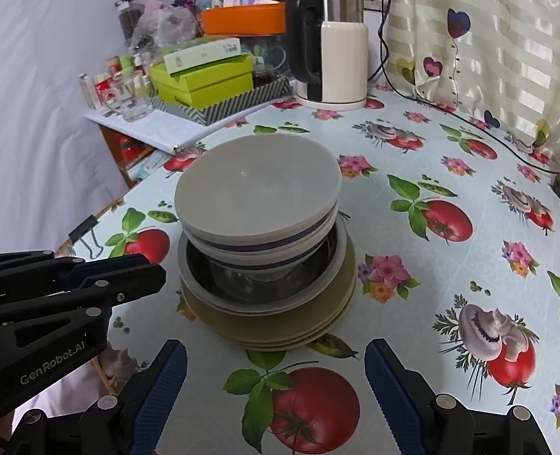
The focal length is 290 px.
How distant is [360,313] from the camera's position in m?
0.226

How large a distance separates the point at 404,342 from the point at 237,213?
16.5 cm

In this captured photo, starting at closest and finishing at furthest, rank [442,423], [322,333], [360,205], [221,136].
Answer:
[442,423], [322,333], [360,205], [221,136]

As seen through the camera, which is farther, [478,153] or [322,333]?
[478,153]

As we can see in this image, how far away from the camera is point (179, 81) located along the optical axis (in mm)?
494

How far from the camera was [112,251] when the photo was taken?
1.010 feet

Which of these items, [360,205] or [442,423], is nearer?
[442,423]

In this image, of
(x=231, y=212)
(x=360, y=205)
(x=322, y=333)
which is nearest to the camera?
(x=231, y=212)

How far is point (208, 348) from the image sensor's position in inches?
8.50

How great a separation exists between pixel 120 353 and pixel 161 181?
0.846ft

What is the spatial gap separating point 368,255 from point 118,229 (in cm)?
30.5

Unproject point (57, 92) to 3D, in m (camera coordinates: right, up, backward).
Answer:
(-0.767, 0.514, -0.703)

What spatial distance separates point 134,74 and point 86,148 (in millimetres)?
425

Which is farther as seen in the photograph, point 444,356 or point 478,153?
point 478,153

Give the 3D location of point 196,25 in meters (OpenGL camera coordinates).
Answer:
(-0.227, 0.588, -0.648)

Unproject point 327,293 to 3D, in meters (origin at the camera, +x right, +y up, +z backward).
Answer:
(0.035, -0.047, -0.202)

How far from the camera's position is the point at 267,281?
7.77 inches

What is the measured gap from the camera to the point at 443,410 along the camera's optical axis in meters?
0.060

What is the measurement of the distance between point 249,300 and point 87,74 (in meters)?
1.068

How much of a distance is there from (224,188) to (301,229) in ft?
0.238

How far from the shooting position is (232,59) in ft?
1.637

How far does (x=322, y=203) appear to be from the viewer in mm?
160

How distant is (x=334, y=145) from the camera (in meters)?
0.412
